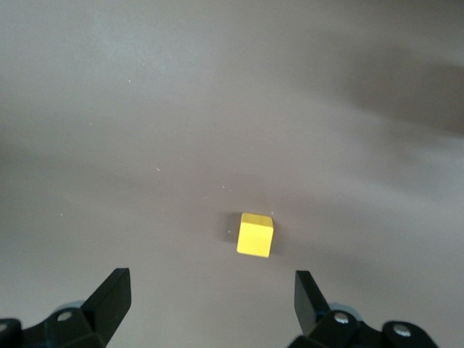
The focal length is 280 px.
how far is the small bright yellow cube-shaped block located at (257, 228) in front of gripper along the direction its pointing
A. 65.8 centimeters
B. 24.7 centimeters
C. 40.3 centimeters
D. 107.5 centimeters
B
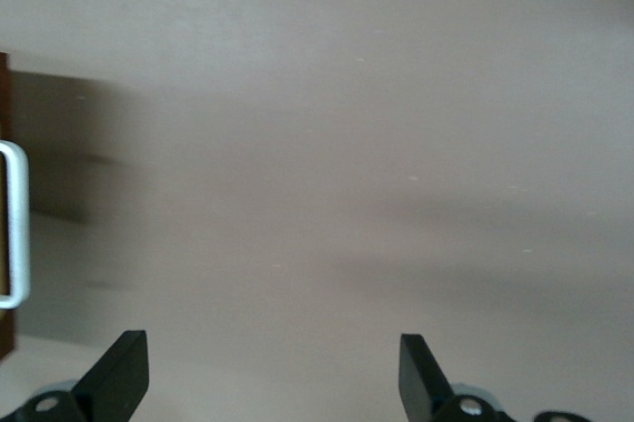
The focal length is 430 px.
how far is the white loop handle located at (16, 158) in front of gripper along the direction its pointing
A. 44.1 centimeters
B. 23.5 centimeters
B
